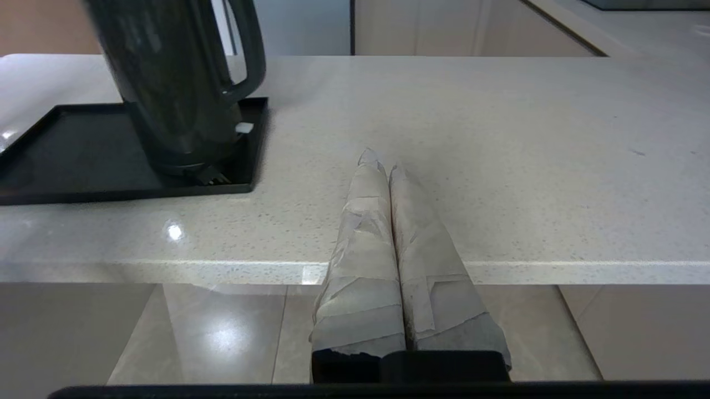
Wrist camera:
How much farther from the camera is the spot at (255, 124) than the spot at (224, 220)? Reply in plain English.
Around 13.9 centimeters, I think.
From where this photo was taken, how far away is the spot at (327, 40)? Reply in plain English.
171.4 centimeters.
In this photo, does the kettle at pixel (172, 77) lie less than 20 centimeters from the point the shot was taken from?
no
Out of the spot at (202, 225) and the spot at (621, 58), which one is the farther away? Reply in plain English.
It's the spot at (621, 58).
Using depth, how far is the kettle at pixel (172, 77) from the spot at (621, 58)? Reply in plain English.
I get 89.3 centimeters.
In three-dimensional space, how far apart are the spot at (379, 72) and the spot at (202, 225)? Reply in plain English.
roughly 46.8 centimeters
